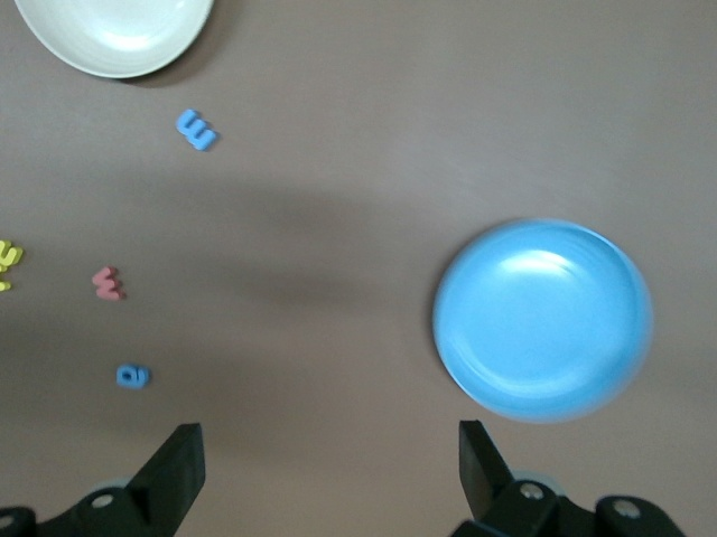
Input: Relative to the gripper, how far over to the left or right is the cream plate at column 105, row 38?
A: right by 9.2 in B: left by 9.2 in
Output: B
Input: Should the hand be moved left or right to match up with the light blue plate at column 543, row 310?
A: left B: right
Output: B
Input: Figure out if the end effector must move up or down in its own image frame to point at the cream plate at column 105, row 38.
A: down B: up
Output: B
